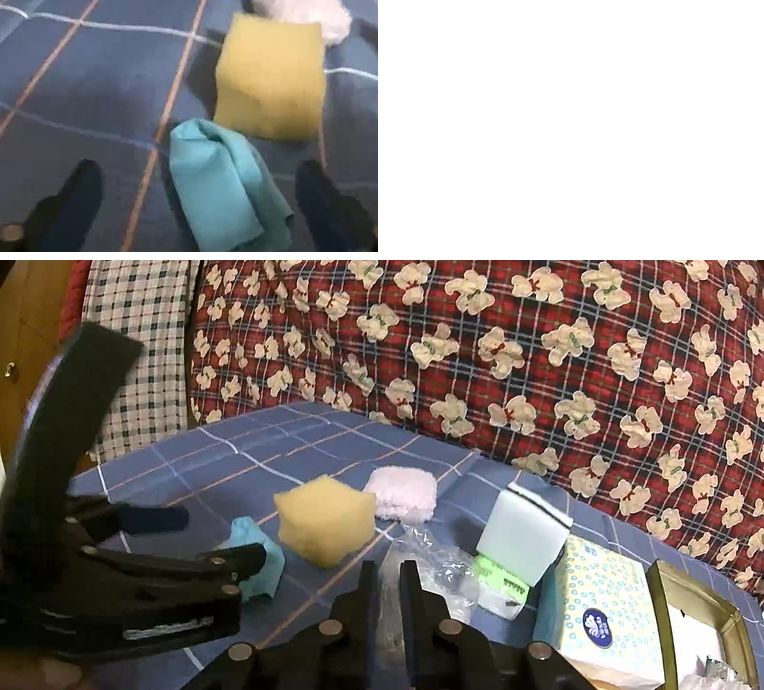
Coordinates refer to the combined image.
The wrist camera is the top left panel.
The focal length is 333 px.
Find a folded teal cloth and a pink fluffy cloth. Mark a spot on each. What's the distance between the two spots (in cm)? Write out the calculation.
Folded teal cloth: pixel (227, 192), depth ≈ 12.5 cm
Pink fluffy cloth: pixel (303, 5), depth ≈ 22.8 cm
Gap in the image plane ≈ 11.7 cm
Depth gap = 22.8 − 12.5 = 10.3 cm
Straight-line distance = √(gap in the image plane² + depth gap²) = √(11.7² + 10.3²) = 15.6 cm
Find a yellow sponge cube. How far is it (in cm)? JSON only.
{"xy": [270, 78], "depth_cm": 15.9}
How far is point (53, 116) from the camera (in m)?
0.176
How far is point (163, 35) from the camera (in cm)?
23.4
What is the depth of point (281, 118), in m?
0.163
